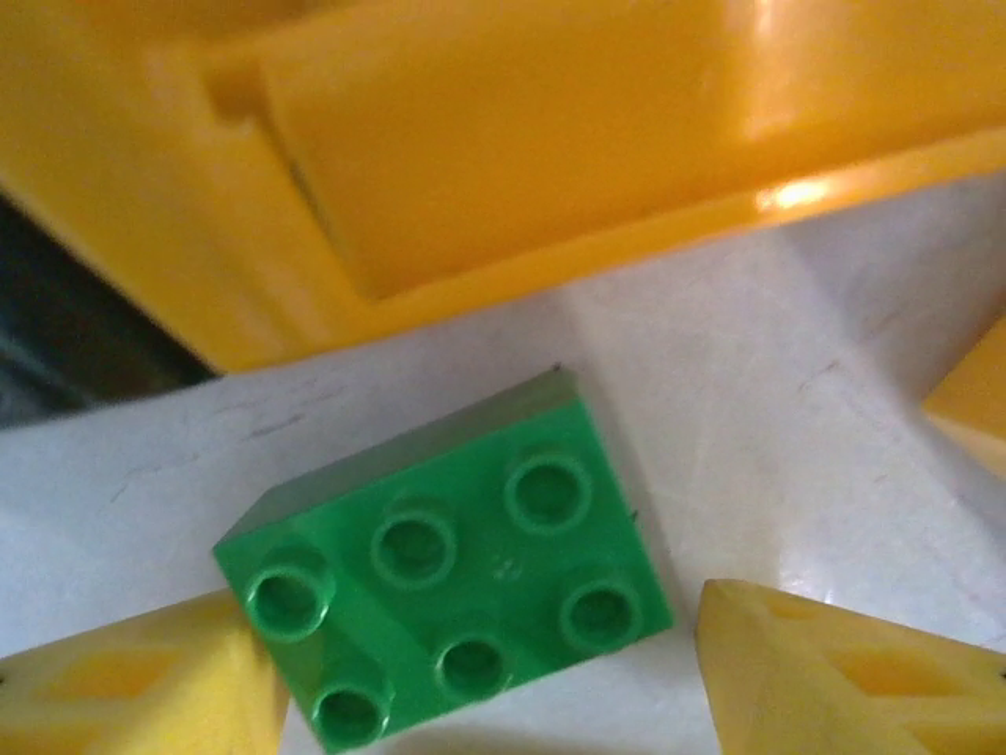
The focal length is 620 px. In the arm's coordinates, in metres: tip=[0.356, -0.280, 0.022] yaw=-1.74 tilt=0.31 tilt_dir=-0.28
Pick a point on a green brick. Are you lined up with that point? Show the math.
Green brick: pixel (459, 562)
Spot straight below the gripper: (499, 613)
Error right in the picture ≈ -0.005 m
Error up in the picture ≈ 0.017 m
Picture right, in the arm's axes = (cos(yaw), sin(yaw)) = (cos(-1.74), sin(-1.74)) = (-0.168, -0.986)
Picture up, in the arm's axes = (-sin(yaw), cos(yaw)) = (0.986, -0.168)
Move = error right × picture right + error up × picture up = -0.005 × (-0.168, -0.986) + 0.017 × (0.986, -0.168) = (0.018, 0.002) m
New position = tip + move = (0.356, -0.280) + (0.018, 0.002) = (0.374, -0.278) m
Length of the move = √(0.018² + 0.002²) = 0.018 m
Lined up (within 0.02 m)? 0.018 < 0.02, so yes
